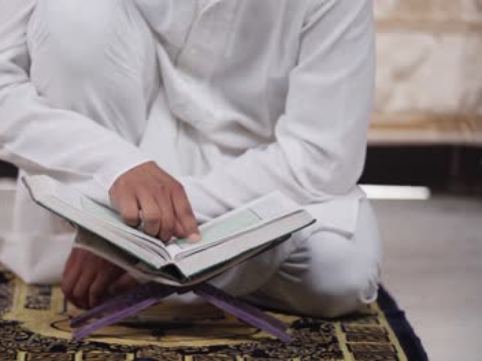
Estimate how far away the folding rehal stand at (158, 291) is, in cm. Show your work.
Opposite edges: (70, 326), (287, 327)
True size ≈ 27.8 cm
Size in the image = √((287 − 70)² + (327 − 326)²) = 217 px
Focal length ≈ 2150 px
Distance = focal length × true size ÷ size in the image = 2150 × 27.8 ÷ 217 = 275.4 cm
